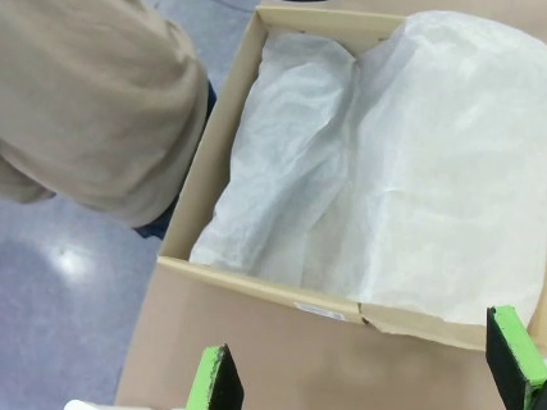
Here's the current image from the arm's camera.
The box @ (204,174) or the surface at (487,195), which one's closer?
the surface at (487,195)
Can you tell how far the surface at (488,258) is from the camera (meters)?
0.373 meters
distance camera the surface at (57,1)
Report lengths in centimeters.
42.3 centimeters
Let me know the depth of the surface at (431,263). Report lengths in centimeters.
38.2 centimeters
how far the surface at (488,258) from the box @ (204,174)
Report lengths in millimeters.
311 millimeters
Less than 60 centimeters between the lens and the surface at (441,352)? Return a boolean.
true
